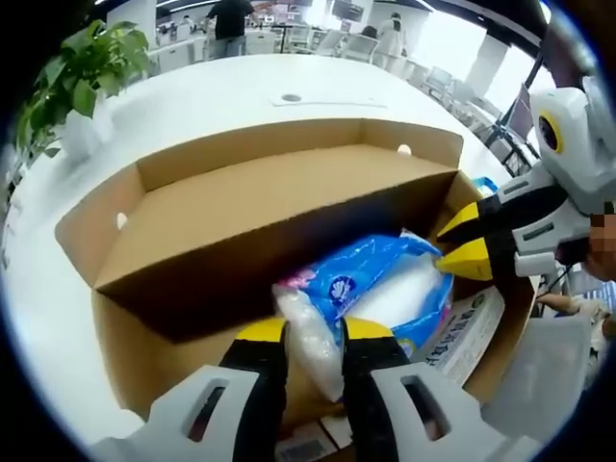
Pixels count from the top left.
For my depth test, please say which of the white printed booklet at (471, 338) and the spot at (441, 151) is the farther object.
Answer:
the spot at (441, 151)
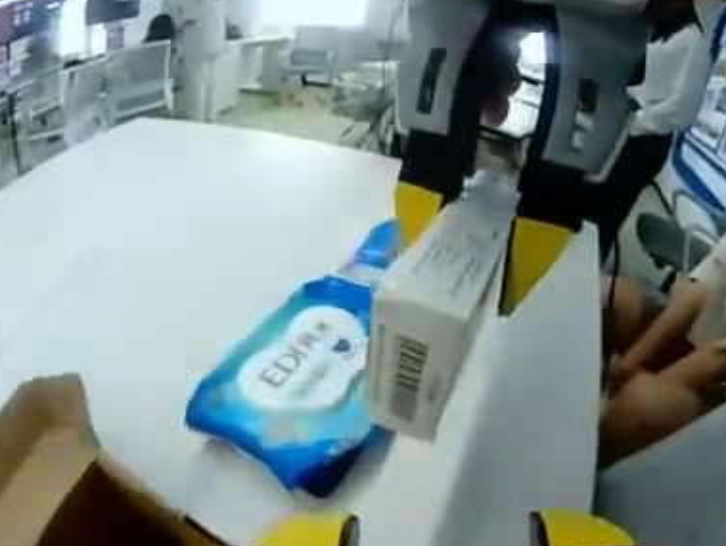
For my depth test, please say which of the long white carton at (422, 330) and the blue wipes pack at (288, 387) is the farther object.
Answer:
the blue wipes pack
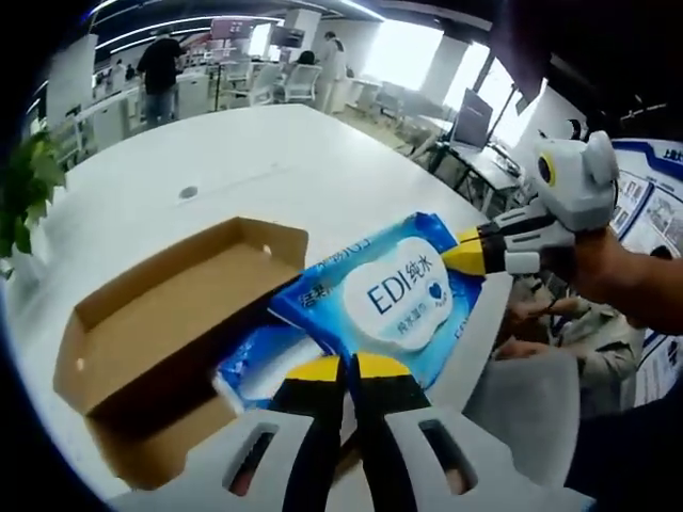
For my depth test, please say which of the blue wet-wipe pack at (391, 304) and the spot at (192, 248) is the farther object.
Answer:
the spot at (192, 248)
